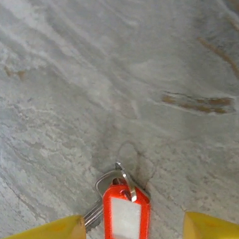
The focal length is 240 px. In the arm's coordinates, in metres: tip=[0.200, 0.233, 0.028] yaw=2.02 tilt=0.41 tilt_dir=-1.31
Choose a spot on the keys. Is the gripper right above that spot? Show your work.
Keys: pixel (126, 223)
Spot straight below the gripper: (145, 206)
Offset right in the image ≈ -0.010 m
Offset up in the image ≈ -0.014 m
Image right, in the arm's axes = (cos(yaw), sin(yaw)) = (cos(2.02), sin(2.02)) = (-0.434, 0.901)
Image up, in the arm's axes = (-sin(yaw), cos(yaw)) = (-0.901, -0.434)
Move = offset right × image right + offset up × image up = -0.010 × (-0.434, 0.901) + (-0.014) × (-0.901, -0.434) = (0.017, -0.003) m
New position = tip + move = (0.200, 0.233) + (0.017, -0.003) = (0.217, 0.230) m
Length of the move = √(0.017² + (-0.003)²) = 0.017 m
Lined up (within 0.02 m)? 0.017 < 0.02, so yes
